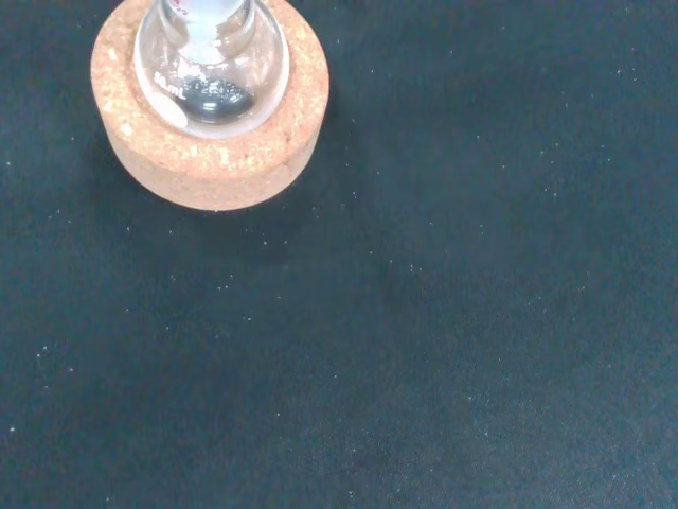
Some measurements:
Depth reading at the point at (374, 368)? -> 0.224 metres
Distance from camera: which is greater, the point at (577, 74) or the point at (570, 355)? -> The point at (577, 74)
What distance is there between the point at (374, 368) and the point at (577, 74)? -> 0.158 metres
How far does the camera sit from the point at (588, 352)? -> 0.241 metres
